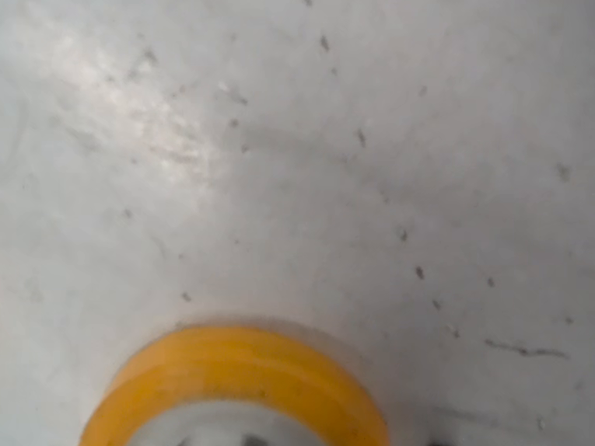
Input: Can you tell me whether the surface at (356, 383) or the surface at (360, 41) is closer to the camera?
Output: Checking the surface at (356, 383) against the surface at (360, 41), the one with less depth is the surface at (360, 41).
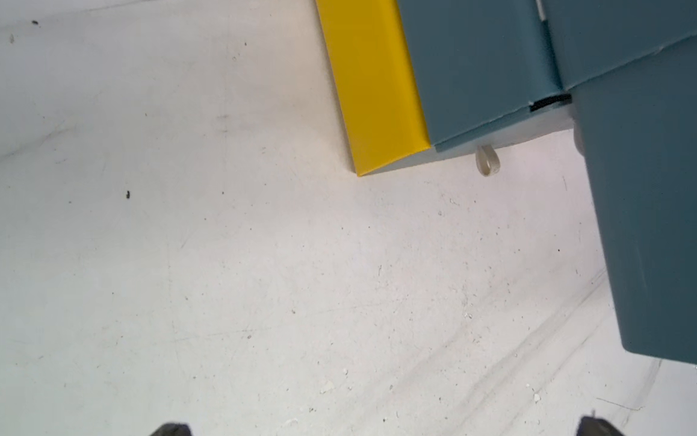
Input: Can you tell me whether the surface at (157, 391) or the surface at (419, 264) is closer to the camera?
Output: Checking the surface at (157, 391) against the surface at (419, 264), the one with less depth is the surface at (157, 391).
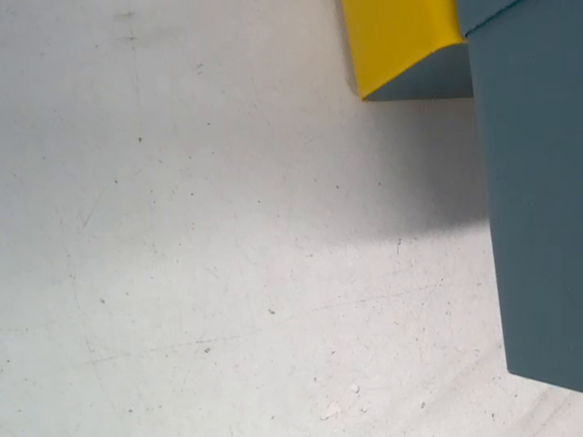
Input: Can you tell me whether the surface at (464, 33) or the surface at (155, 324) is closer to the camera?
Output: Checking the surface at (464, 33) against the surface at (155, 324), the one with less depth is the surface at (464, 33).
